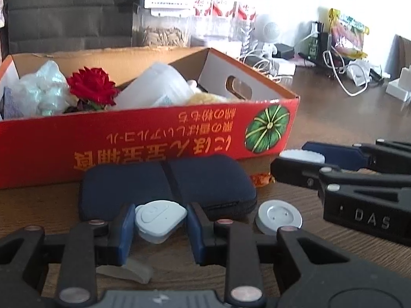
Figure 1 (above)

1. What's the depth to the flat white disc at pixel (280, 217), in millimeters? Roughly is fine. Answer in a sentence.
The range from the camera to the flat white disc at pixel (280, 217) is 223mm.
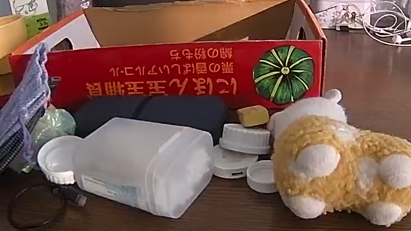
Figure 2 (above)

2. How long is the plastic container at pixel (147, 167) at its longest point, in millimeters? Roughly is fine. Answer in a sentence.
In real life, the plastic container at pixel (147, 167) is about 100mm long.
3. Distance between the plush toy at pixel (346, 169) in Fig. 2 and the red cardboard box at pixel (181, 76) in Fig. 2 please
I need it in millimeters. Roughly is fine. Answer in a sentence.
The real-world distance between the plush toy at pixel (346, 169) in Fig. 2 and the red cardboard box at pixel (181, 76) in Fig. 2 is approximately 208mm.
